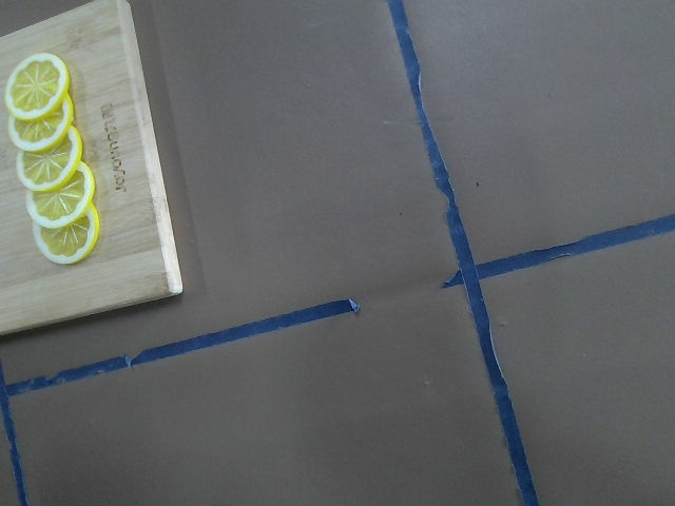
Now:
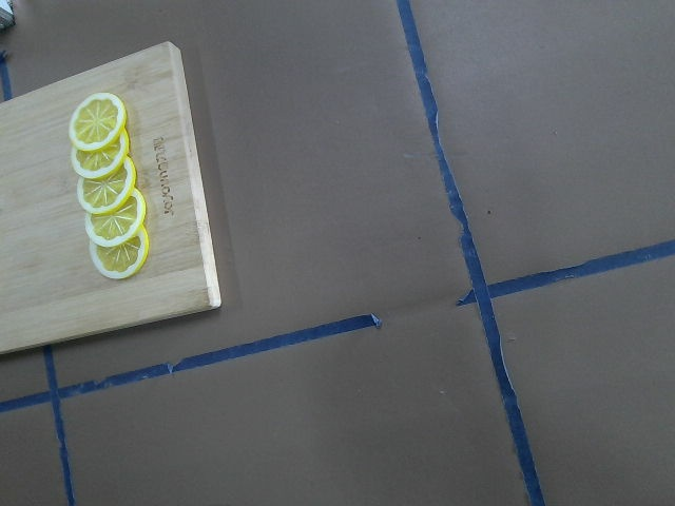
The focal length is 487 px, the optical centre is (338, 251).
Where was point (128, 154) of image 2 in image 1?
[72, 123]
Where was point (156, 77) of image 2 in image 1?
[102, 35]
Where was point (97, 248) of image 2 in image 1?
[41, 230]
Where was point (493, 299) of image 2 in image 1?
[481, 281]
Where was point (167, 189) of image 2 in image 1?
[118, 162]
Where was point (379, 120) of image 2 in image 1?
[355, 82]
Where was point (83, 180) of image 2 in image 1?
[23, 153]
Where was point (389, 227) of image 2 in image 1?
[368, 202]
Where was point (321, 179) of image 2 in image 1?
[291, 150]
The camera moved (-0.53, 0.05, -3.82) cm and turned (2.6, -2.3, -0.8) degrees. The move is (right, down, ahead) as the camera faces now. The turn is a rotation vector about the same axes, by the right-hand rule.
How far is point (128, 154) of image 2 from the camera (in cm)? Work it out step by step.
In image 1: (72, 123)
Lens distortion: small
Without the rotation = (72, 123) rotated by (-2.6, 2.3, 0.8) degrees = (101, 145)
Parallax in x = 101 - 128 = -27 px
Pixels from centre = 101 - 338 = -237 px
Depth = (focal length * move right - pixels from centre * move ahead) / parallax = (487 * (-0.53) - (-237) * (-3.82)) / (-27) = (-258.11 - 905.34) / (-27) = -1163.45 / (-27) = 43.1 cm
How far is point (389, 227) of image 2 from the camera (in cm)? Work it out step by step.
In image 1: (368, 202)
Lens distortion: small
Without the rotation = (368, 202) rotated by (-2.6, 2.3, 0.8) degrees = (388, 225)
Parallax in y = 225 - 227 = -2 px, too small to triangulate
Depth by eye ~ 38.6 cm
